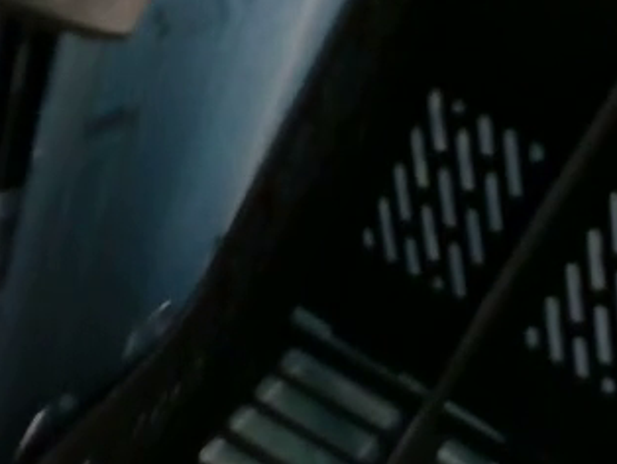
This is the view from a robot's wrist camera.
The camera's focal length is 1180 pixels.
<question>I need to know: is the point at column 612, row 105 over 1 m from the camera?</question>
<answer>no</answer>
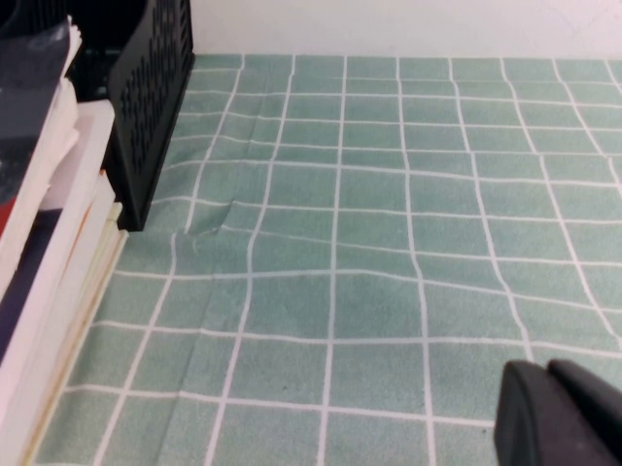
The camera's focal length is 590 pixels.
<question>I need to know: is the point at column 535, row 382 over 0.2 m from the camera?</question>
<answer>no</answer>
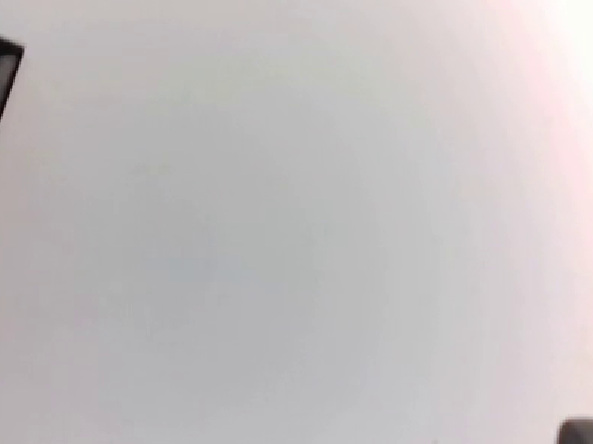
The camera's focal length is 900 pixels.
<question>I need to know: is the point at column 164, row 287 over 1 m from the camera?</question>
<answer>no</answer>
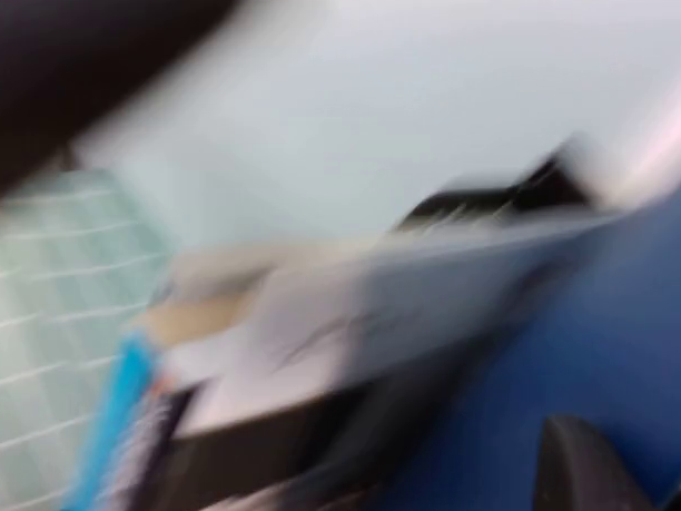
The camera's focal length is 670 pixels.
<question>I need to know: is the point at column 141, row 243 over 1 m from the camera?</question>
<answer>no</answer>
